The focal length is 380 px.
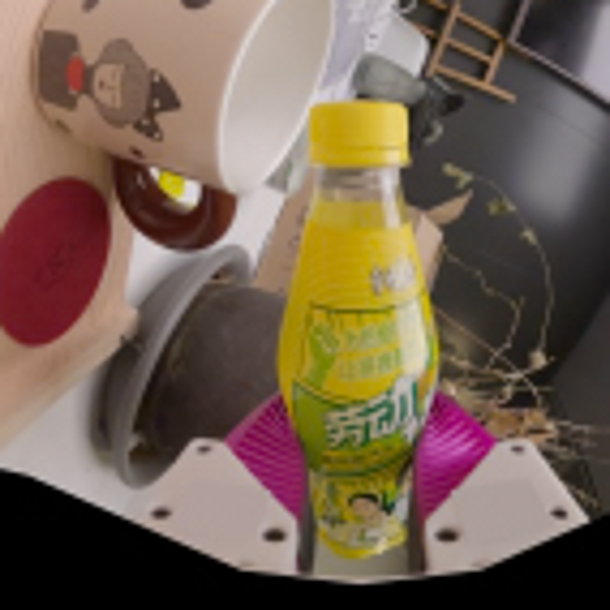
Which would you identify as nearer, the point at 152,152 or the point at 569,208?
the point at 152,152

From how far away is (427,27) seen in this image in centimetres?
168.8

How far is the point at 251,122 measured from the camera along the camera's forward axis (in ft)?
0.478

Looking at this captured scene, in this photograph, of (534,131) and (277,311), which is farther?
(534,131)

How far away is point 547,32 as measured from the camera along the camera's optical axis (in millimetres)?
1413

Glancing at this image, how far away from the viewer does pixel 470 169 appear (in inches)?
79.84

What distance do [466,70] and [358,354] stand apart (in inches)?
92.10

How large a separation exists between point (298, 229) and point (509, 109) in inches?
78.64

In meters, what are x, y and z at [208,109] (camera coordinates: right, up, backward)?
(-0.026, 0.048, -0.085)

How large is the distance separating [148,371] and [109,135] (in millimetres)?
172

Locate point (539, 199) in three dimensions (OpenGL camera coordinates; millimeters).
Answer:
(1486, 636, -1995)

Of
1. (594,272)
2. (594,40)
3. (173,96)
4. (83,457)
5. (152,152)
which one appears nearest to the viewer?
(173,96)

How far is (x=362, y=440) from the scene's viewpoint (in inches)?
4.38

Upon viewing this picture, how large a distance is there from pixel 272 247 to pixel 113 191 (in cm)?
41.9

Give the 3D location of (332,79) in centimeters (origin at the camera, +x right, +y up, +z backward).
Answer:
(3.0, 30.3, -44.3)

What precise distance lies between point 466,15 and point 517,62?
0.436 m

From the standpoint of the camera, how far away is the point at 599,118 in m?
1.617

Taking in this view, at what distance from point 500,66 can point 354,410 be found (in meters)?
2.402

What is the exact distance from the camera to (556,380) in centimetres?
247.1

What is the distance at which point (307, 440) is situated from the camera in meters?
0.119

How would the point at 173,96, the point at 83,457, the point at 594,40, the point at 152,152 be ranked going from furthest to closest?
the point at 594,40, the point at 83,457, the point at 152,152, the point at 173,96

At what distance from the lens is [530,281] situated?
7.434ft

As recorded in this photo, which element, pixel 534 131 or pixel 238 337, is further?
pixel 534 131
